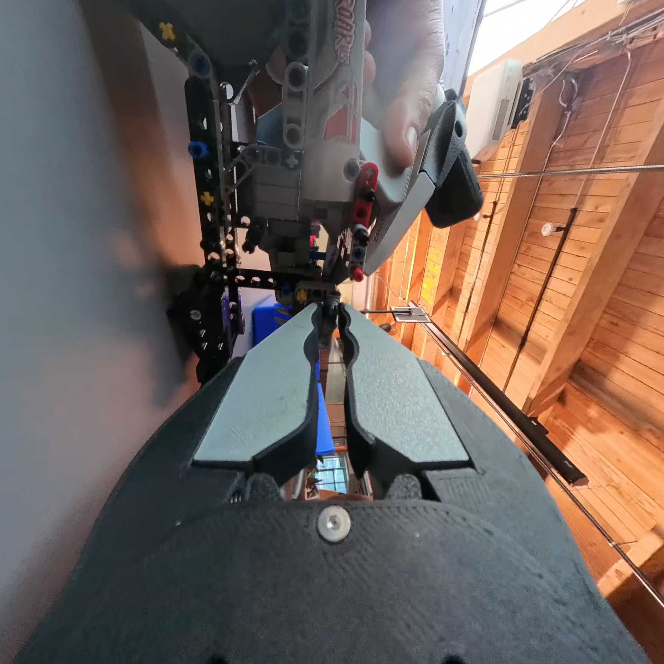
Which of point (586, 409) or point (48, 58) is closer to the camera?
point (48, 58)

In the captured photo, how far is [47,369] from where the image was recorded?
6.6 cm

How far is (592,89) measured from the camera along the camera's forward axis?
8.272ft

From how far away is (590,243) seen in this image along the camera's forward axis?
256.4cm

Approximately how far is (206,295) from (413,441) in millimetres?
105

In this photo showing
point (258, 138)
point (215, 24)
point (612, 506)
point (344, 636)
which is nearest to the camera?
point (344, 636)

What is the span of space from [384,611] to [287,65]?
142 millimetres

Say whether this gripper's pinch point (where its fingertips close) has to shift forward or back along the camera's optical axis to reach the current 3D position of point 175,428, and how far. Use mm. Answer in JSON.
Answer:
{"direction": "back", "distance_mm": 82}

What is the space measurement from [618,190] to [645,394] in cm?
167.6

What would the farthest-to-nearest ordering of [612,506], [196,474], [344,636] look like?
[612,506]
[196,474]
[344,636]

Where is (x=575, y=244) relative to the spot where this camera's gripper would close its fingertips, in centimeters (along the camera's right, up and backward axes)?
(236.2, 83.6, -254.7)

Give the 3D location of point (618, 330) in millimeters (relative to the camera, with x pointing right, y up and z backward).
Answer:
(2417, 10, -2353)

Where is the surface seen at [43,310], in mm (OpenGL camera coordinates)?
(-67, 5, -65)

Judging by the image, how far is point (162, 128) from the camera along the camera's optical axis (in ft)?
0.41

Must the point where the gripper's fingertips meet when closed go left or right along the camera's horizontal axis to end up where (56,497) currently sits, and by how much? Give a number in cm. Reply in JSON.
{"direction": "left", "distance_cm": 6.6}

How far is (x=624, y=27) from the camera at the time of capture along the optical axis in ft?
6.17

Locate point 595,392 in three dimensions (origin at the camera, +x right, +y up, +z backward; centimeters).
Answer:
(241.1, -55.5, -254.7)

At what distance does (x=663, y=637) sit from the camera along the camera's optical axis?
2.08 m

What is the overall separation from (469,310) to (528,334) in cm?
121.4

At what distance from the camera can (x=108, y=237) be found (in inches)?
3.43

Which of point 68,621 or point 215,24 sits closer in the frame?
point 68,621

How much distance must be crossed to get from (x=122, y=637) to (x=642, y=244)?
332.9cm

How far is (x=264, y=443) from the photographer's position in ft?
0.22

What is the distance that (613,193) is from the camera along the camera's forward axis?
2359 millimetres

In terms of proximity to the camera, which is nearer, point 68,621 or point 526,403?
point 68,621

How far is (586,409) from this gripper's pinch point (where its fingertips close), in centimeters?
353.8

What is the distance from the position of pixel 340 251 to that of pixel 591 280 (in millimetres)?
3075
